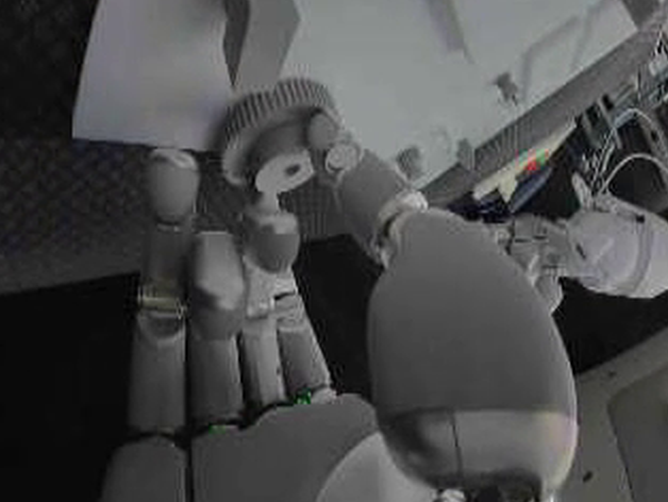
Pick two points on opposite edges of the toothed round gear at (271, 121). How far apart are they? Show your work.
True span ≈ 5.0 cm
Edge pixels: (221, 155), (324, 87)
Apparent span = √((324 − 221)² + (155 − 87)²) = 123 px
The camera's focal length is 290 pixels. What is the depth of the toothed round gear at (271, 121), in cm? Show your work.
Distance from the camera = focal length × true span / apparent span = 290 × 5.0 / 123 = 11.8 cm
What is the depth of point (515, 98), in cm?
18.9
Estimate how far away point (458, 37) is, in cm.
12.4
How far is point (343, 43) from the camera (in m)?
0.11
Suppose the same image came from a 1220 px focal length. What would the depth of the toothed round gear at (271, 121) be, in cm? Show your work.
Distance from the camera = focal length × true span / apparent span = 1220 × 5.0 / 123 = 49.6 cm
